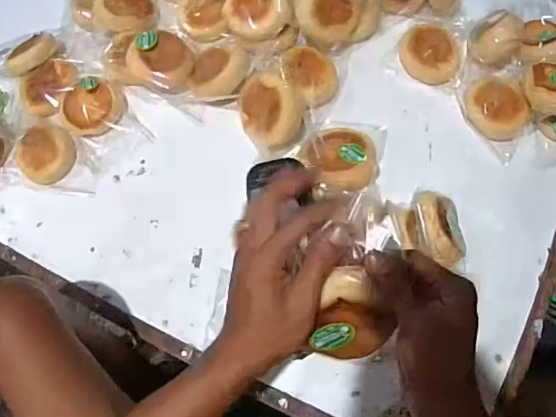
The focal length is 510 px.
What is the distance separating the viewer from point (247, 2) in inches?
25.47

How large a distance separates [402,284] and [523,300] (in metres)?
0.335

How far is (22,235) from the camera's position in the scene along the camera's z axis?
2.123ft

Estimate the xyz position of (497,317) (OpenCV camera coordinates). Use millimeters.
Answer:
(279, 128, 586)

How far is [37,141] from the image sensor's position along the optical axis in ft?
2.145

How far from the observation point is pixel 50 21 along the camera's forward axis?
729mm

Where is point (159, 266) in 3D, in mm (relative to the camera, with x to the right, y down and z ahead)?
(-152, 74, 638)

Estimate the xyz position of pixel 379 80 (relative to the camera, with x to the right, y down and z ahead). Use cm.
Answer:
(14.4, -18.1, 69.0)

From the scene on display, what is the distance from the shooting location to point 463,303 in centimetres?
34.9

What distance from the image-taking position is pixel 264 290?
0.354 meters

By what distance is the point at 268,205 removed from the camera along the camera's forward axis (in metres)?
0.382

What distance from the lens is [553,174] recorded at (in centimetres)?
62.3

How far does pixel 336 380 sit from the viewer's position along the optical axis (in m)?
0.577
